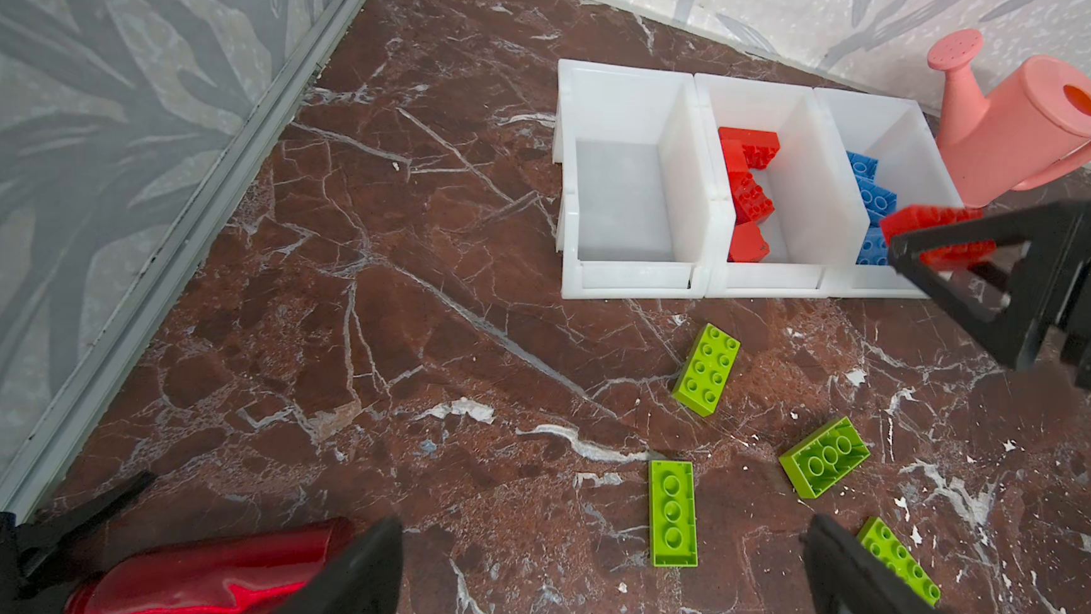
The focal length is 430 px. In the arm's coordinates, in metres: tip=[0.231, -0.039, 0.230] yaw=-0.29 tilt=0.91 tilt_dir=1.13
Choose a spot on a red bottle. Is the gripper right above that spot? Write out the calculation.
Red bottle: at (196, 584)
Where the gripper would land: (536, 521)
Gap right in the picture ≈ -0.174 m
Gap up in the picture ≈ -0.024 m
Picture right, in the arm's axes = (cos(yaw), sin(yaw)) = (cos(-0.29), sin(-0.29)) = (0.958, -0.286)
Picture up, in the arm's axes = (-sin(yaw), cos(yaw)) = (0.286, 0.958)
Move = gap right * picture right + gap up * picture up = -0.174 * (0.958, -0.286) + (-0.024) * (0.286, 0.958) = (-0.174, 0.027) m
New position = tip + move = (0.231, -0.039) + (-0.174, 0.027) = (0.057, -0.012) m
Distance to move = sqrt((-0.174)^2 + 0.027^2) = 0.176 m
Lined up (within 0.02 m)? 0.176 >= 0.02, so no
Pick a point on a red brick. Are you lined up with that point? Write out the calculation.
Red brick: at (909, 221)
Where the gripper would land: (536, 521)
Gap right in the picture ≈ 0.191 m
Gap up in the picture ≈ 0.145 m
Picture right, in the arm's axes = (cos(yaw), sin(yaw)) = (cos(-0.29), sin(-0.29)) = (0.958, -0.286)
Picture up, in the arm's axes = (-sin(yaw), cos(yaw)) = (0.286, 0.958)
Move = gap right * picture right + gap up * picture up = 0.191 * (0.958, -0.286) + 0.145 * (0.286, 0.958) = (0.224, 0.084) m
New position = tip + move = (0.231, -0.039) + (0.224, 0.084) = (0.455, 0.045) m
Distance to move = sqrt(0.224^2 + 0.084^2) = 0.239 m
Lined up (within 0.02 m)? 0.239 >= 0.02, so no
